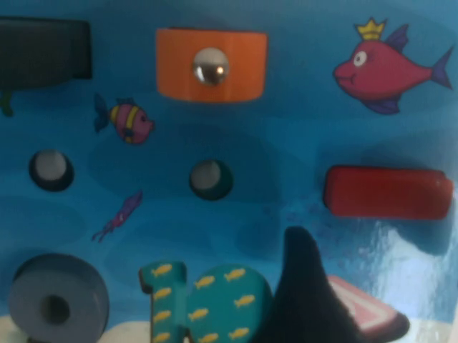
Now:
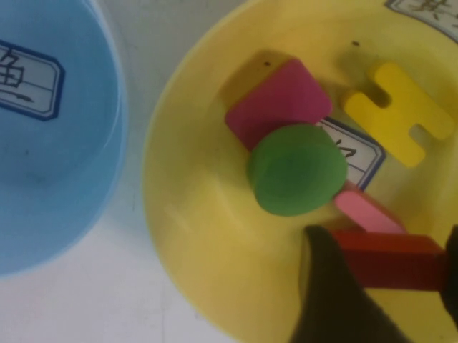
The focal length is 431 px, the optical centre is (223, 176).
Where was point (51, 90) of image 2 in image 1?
out of view
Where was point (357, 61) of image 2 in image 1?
out of view
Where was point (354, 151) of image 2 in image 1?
out of view
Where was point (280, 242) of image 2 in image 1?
out of view
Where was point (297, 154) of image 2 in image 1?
out of view
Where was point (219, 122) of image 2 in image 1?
out of view
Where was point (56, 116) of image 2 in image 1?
out of view
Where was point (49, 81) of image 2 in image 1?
out of view
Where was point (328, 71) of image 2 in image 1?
out of view
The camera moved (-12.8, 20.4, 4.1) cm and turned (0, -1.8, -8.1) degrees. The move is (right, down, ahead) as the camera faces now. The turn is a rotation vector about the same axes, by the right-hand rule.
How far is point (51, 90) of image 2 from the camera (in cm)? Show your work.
In image 1: out of view, so can't triangulate
Depth ≈ 16.9 cm
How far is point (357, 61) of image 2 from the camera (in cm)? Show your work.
In image 1: out of view, so can't triangulate
Depth ≈ 15.2 cm
